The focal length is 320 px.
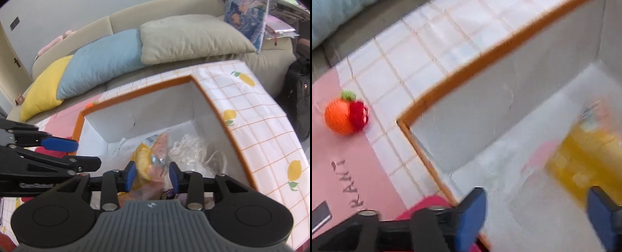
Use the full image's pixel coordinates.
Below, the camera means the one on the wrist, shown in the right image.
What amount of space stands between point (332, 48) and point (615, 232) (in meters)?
0.508

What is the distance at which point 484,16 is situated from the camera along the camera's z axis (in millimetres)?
398

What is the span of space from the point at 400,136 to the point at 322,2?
0.818 ft

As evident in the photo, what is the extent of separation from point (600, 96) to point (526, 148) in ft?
0.311

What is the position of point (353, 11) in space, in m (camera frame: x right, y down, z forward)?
(-0.184, -0.171, 0.448)

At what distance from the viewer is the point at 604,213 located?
0.107 m

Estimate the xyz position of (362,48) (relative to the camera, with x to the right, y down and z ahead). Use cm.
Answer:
(-15.5, -10.8, 43.2)

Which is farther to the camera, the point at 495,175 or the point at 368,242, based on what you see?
the point at 495,175

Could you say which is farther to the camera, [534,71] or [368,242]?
[534,71]

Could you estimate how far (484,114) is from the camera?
26.2cm

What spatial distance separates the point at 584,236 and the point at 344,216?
0.243m

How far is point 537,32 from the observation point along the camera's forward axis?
230 millimetres

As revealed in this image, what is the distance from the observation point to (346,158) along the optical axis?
348 millimetres

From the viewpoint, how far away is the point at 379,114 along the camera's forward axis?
364 millimetres

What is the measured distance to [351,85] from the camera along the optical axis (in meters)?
0.395

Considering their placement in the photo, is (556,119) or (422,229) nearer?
(422,229)

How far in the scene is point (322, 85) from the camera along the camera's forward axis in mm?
414
